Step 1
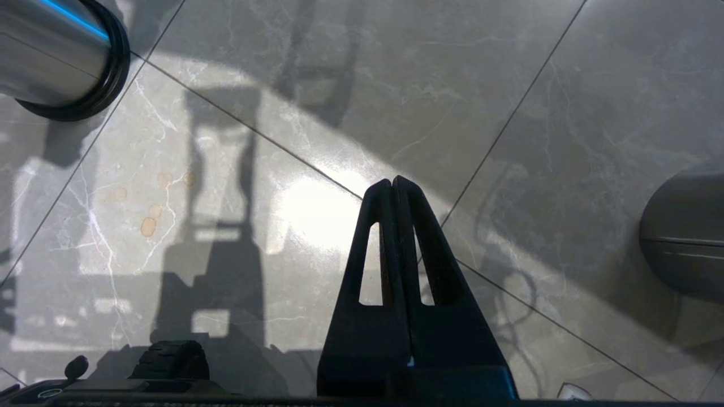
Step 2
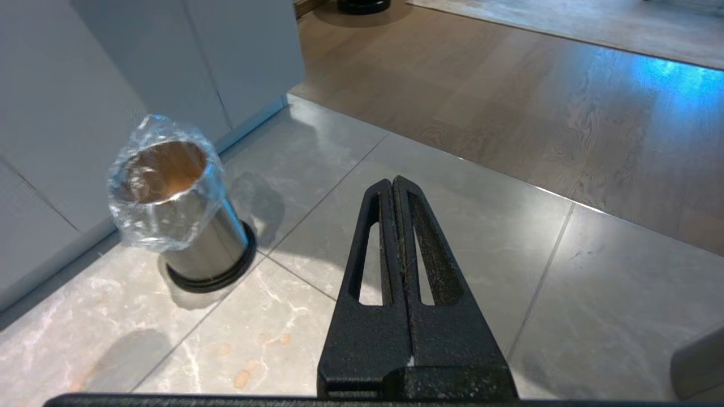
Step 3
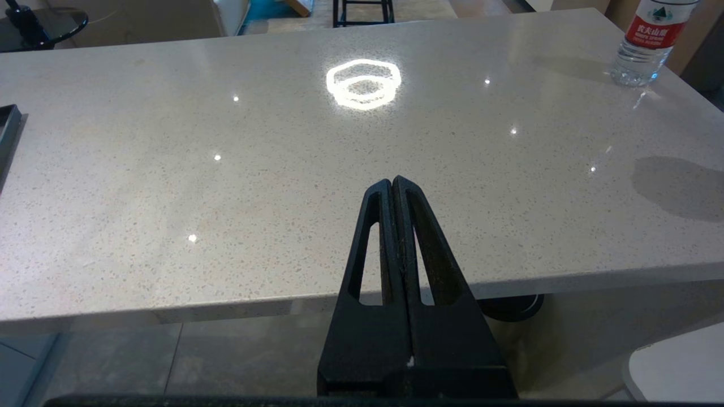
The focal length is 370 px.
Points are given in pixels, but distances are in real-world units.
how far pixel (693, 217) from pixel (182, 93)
Just about 70.9 centimeters.
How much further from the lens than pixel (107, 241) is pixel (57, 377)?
71.9 centimeters more distance.
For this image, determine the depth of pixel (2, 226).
Somewhere near 41.4 centimeters.
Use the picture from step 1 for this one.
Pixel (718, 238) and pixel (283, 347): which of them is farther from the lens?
Pixel (283, 347) is deeper.
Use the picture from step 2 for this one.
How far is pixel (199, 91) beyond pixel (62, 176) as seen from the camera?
by 18.1 centimeters
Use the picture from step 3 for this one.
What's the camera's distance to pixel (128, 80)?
Around 62.6 centimeters.
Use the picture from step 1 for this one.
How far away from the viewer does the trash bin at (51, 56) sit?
52.6 centimeters.
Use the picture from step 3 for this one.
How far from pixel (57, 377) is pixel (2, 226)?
Looks like 101.4 centimeters.
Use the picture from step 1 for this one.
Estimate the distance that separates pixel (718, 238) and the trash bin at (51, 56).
Somewhere around 96.3 centimeters.
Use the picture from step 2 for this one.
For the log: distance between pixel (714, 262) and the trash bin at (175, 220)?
I get 121.1 centimeters.
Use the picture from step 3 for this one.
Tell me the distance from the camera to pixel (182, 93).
58.7 centimeters, roughly.
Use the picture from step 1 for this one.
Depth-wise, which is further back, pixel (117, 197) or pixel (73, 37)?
Pixel (117, 197) lies farther out.
